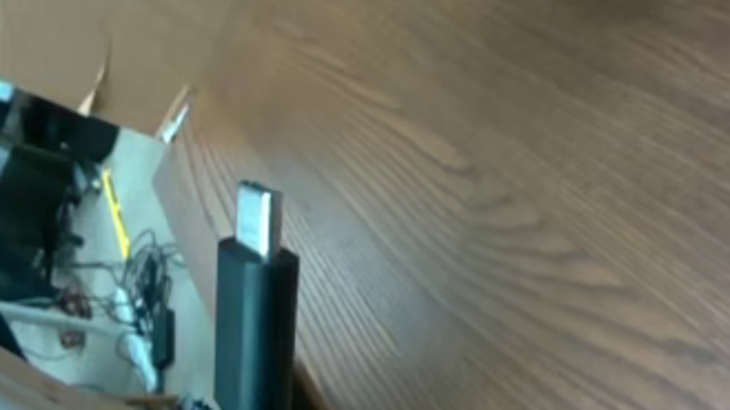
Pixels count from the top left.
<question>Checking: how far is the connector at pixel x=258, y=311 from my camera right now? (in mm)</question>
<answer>About 82 millimetres from the camera.</answer>
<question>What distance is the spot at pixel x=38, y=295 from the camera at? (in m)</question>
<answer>It's roughly 3.201 metres from the lens.</answer>
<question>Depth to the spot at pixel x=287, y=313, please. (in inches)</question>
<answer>3.3 inches, roughly.</answer>
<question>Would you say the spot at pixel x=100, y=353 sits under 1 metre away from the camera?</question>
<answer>no</answer>
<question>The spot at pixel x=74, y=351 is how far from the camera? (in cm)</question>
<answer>304.6 centimetres or so.</answer>
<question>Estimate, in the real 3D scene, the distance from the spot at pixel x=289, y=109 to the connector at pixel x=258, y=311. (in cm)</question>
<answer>Approximately 58.8 centimetres.</answer>
